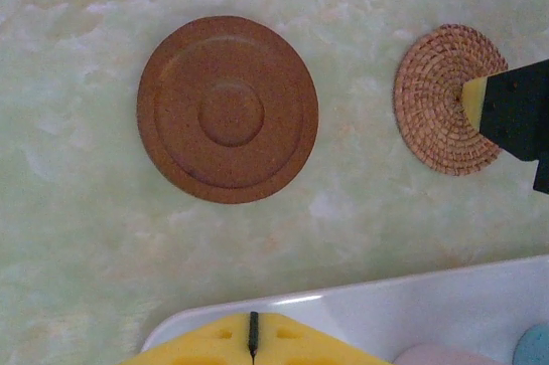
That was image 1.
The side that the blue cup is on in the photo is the right.
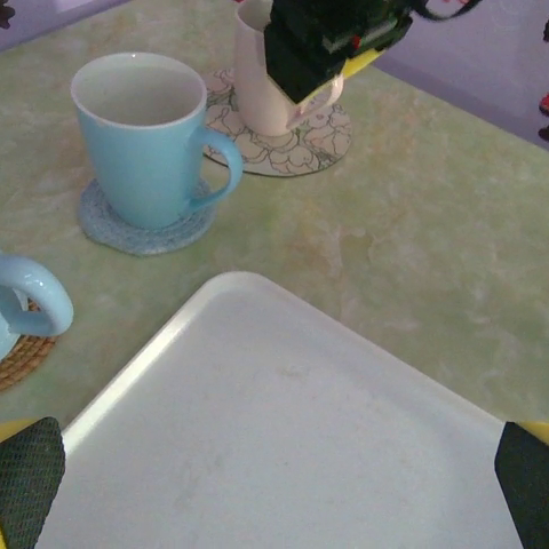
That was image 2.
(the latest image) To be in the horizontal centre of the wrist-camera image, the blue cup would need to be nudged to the right.
